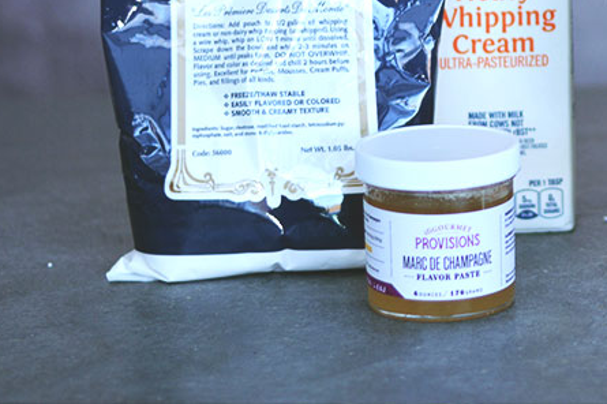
1. Where along the depth axis is point [131, 79], counting from the camera?
4.2 feet
2. For the log: distance between the bag of mousse base @ [263, 3] and the glass jar of flavor paste @ [438, 220]?
0.5 feet
3. At what distance from the camera does the glass jar of flavor paste appear?
4.0 feet
4. Estimate the distance between the camera and the bag of mousse base @ [263, 3].
4.2 feet
5. Find the distance between point [480, 260] and the camera.
4.1 feet
6. Depth-wise, which is further back, point [62, 0] or the white jar lid @ [437, 159]?
point [62, 0]
7. Could you tell me how far apart point [131, 79] and the white jar lid @ [437, 159] really are?
0.5 feet
